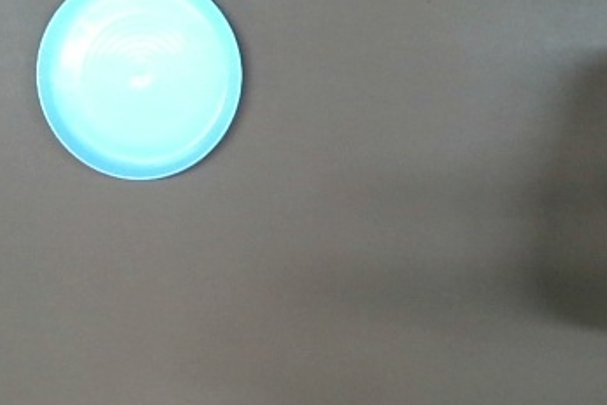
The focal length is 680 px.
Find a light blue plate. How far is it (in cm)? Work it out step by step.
Pixel: (140, 67)
Edge pixels: (37, 75), (241, 75)
Apparent span = 241 - 37 = 204 px
Real span ≈ 18.4 cm
Depth = focal length · real span / apparent span = 680 · 18.4 / 204 = 61.3 cm
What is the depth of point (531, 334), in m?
0.637
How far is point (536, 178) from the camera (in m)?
0.615
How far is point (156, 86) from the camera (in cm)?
61.4
